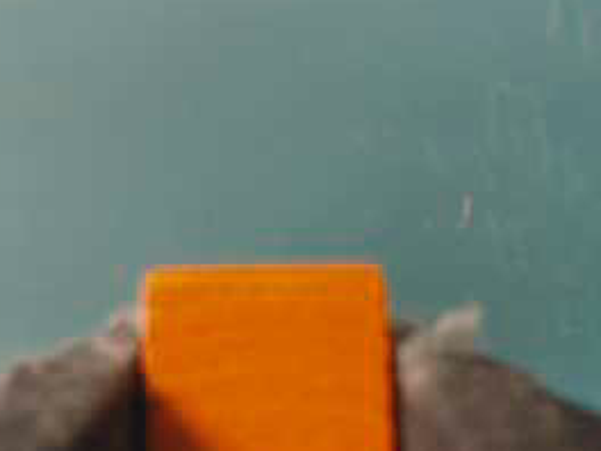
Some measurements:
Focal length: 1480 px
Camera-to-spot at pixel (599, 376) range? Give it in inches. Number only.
10.5
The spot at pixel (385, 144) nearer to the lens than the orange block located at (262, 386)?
No
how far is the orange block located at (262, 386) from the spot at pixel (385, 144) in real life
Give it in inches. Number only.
5.7
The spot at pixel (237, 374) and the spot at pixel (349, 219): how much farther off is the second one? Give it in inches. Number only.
5.3
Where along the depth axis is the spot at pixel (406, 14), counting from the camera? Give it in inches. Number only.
11.3
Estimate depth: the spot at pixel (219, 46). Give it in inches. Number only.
11.2
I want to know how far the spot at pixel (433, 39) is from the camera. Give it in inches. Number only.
11.2
